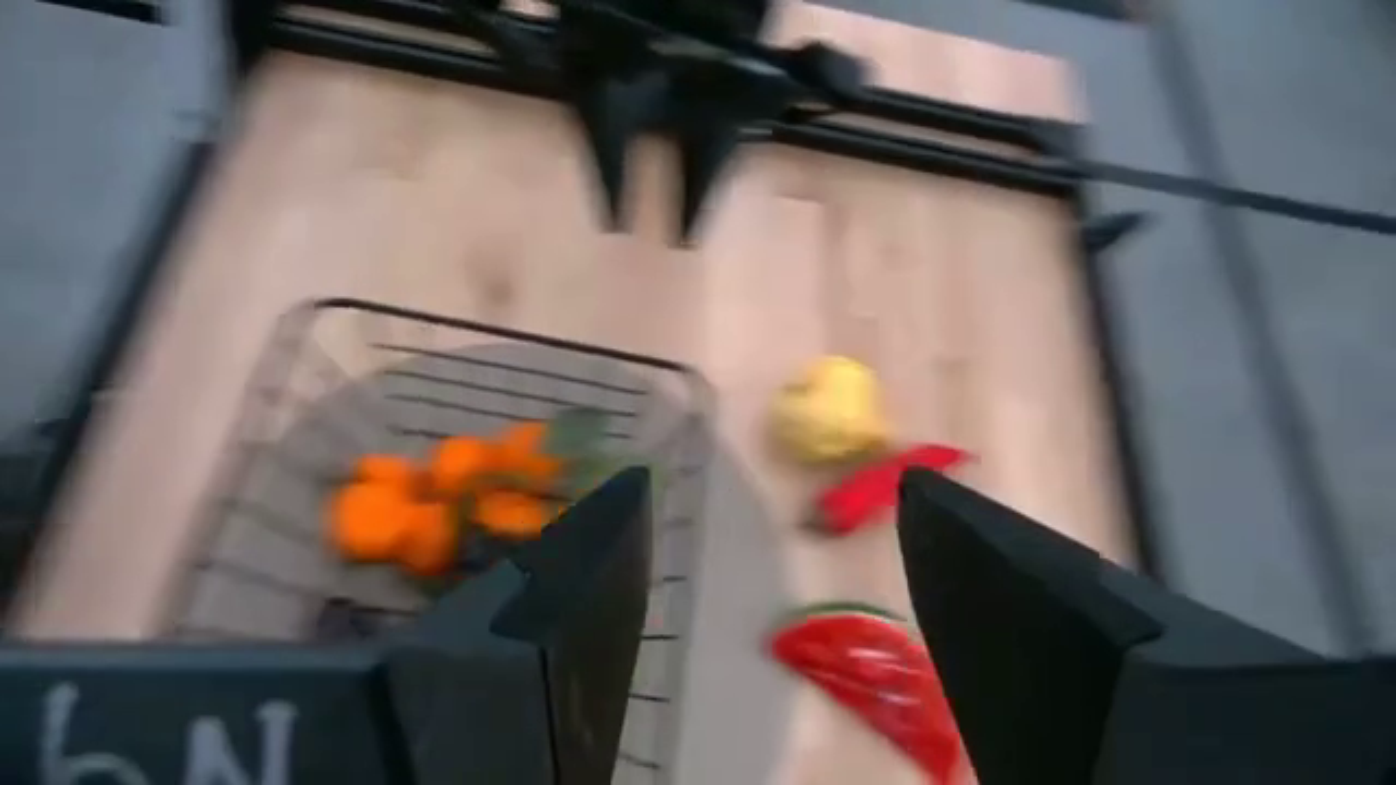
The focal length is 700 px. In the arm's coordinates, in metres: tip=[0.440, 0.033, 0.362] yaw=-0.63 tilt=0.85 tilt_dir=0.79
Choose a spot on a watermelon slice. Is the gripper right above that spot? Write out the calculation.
Watermelon slice: at (845, 644)
Where the gripper would land: (596, 689)
Offset right in the image ≈ 0.157 m
Offset up in the image ≈ 0.028 m
Image right, in the arm's axes = (cos(yaw), sin(yaw)) = (cos(-0.63), sin(-0.63)) = (0.808, -0.589)
Image up, in the arm's axes = (-sin(yaw), cos(yaw)) = (0.589, 0.808)
Move = offset right × image right + offset up × image up = 0.157 × (0.808, -0.589) + 0.028 × (0.589, 0.808) = (0.143, -0.070) m
New position = tip + move = (0.440, 0.033) + (0.143, -0.070) = (0.583, -0.037) m
Distance to move = √(0.143² + (-0.070)²) = 0.159 m
Lined up (within 0.02 m)? 0.159 ≥ 0.02, so no
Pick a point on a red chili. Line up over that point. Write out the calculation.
Red chili: at (860, 498)
Where the gripper would land: (596, 689)
Offset right in the image ≈ 0.176 m
Offset up in the image ≈ 0.127 m
Image right, in the arm's axes = (cos(yaw), sin(yaw)) = (cos(-0.63), sin(-0.63)) = (0.808, -0.589)
Image up, in the arm's axes = (-sin(yaw), cos(yaw)) = (0.589, 0.808)
Move = offset right × image right + offset up × image up = 0.176 × (0.808, -0.589) + 0.127 × (0.589, 0.808) = (0.217, -0.001) m
New position = tip + move = (0.440, 0.033) + (0.217, -0.001) = (0.657, 0.032) m
Distance to move = √(0.217² + (-0.001)²) = 0.217 m
Lined up to begin with (within 0.02 m)? 0.217 ≥ 0.02, so no
